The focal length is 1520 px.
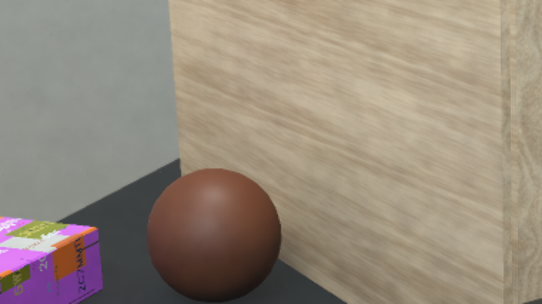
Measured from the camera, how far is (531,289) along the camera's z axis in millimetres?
501

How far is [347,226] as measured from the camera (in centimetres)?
60.6

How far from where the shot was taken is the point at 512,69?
482 millimetres

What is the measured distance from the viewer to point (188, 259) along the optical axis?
600 mm

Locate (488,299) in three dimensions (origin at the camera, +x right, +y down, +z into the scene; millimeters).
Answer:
(74, 50, 511)

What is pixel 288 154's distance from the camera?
649mm

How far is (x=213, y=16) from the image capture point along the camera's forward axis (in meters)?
0.71

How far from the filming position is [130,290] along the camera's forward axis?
64.7 cm

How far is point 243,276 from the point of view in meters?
0.60

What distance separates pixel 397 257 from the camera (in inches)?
22.42
